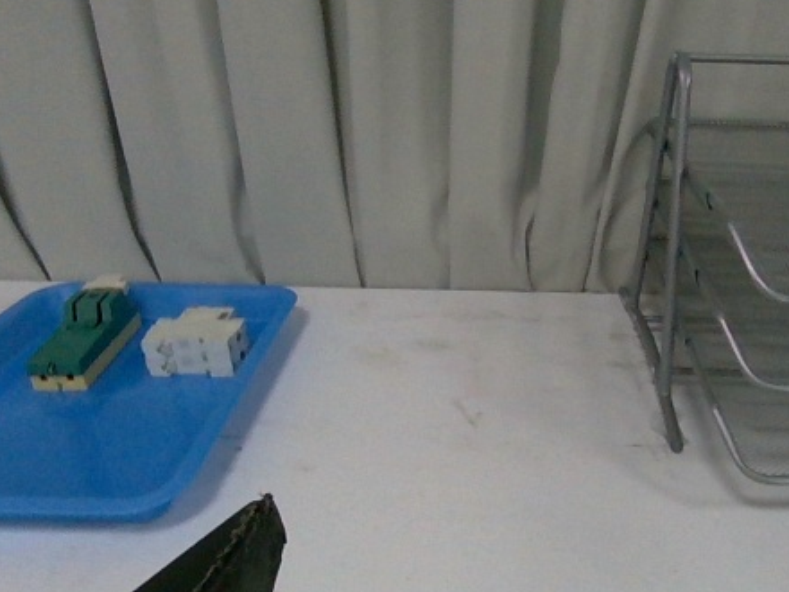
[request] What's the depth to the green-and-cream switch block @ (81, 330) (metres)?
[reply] 0.611 m
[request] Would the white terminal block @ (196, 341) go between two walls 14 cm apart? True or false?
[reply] true
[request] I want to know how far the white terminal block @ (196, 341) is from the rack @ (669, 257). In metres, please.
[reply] 0.386 m
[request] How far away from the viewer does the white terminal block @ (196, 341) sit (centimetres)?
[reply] 58.6 cm
